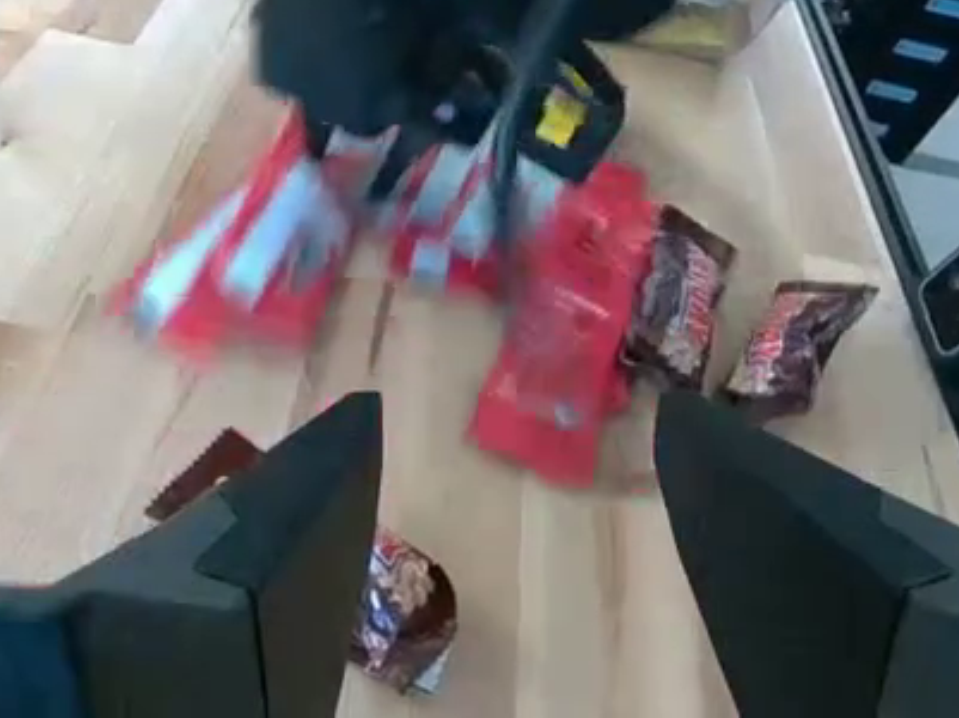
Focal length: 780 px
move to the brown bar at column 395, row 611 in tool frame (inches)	left by 1.0, down by 4.2, forward by 3.2
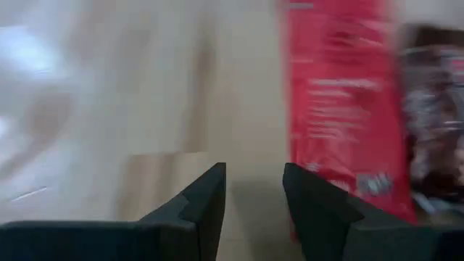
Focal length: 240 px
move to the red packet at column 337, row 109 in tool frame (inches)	right by 1.6, up by 1.0, forward by 0.7
